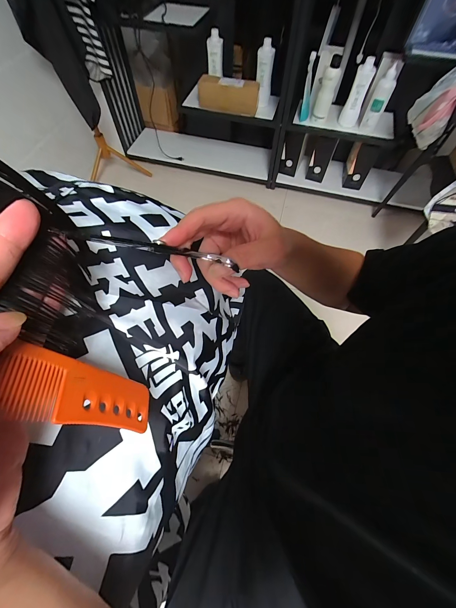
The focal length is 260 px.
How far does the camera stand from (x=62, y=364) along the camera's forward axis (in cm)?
13.5

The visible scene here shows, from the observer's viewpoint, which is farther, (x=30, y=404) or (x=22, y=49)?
(x=22, y=49)

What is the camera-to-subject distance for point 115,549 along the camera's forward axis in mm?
182

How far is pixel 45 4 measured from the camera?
0.828 meters

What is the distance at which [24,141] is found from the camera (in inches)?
53.49

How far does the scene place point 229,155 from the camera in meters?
1.454

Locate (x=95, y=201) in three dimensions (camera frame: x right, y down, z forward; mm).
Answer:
(-119, -92, 230)

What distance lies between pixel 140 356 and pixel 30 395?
10.2 centimetres

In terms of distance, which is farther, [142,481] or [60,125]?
[60,125]

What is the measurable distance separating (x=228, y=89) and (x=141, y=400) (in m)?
1.348

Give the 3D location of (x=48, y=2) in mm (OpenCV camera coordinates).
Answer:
(-575, -967, 820)

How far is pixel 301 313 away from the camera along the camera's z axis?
60.3 cm

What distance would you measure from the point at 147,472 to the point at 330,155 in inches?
60.01

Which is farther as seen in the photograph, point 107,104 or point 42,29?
point 107,104

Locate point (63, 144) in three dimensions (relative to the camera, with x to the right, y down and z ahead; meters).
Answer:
(-0.909, -0.878, 1.410)

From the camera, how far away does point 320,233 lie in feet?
5.286

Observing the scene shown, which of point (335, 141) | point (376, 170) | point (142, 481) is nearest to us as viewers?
point (142, 481)

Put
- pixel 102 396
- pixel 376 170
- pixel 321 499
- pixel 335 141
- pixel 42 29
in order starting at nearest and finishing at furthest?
pixel 102 396 < pixel 321 499 < pixel 42 29 < pixel 335 141 < pixel 376 170

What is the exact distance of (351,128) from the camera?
3.849 feet

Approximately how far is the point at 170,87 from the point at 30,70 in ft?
2.018

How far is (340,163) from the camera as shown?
143.8 centimetres

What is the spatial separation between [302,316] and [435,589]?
0.489 meters

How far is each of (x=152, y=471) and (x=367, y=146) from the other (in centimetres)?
154.0
